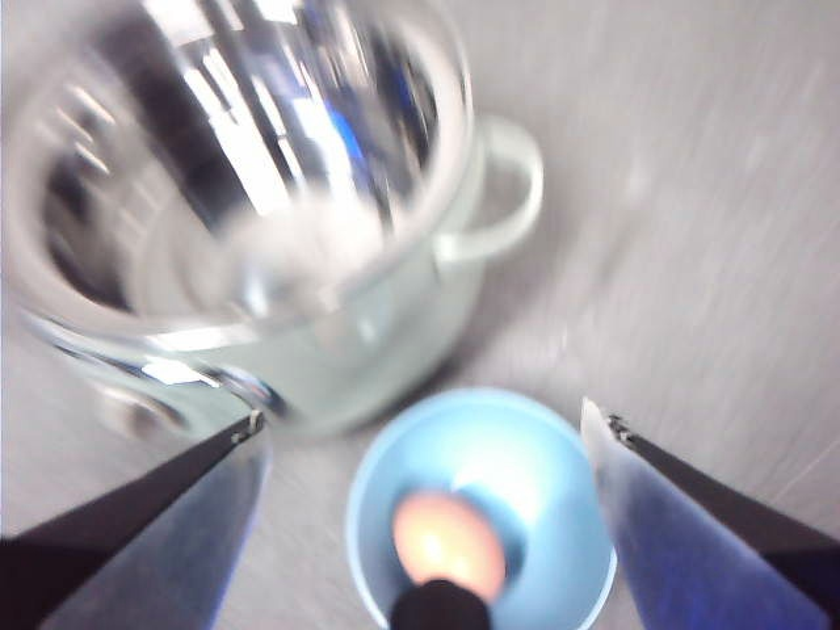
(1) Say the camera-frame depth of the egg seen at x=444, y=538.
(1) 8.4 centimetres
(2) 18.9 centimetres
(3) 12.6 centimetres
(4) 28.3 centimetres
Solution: (4)
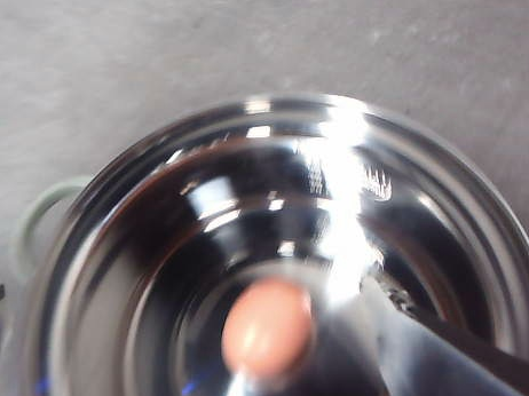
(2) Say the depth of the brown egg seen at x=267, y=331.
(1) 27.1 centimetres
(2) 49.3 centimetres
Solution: (1)
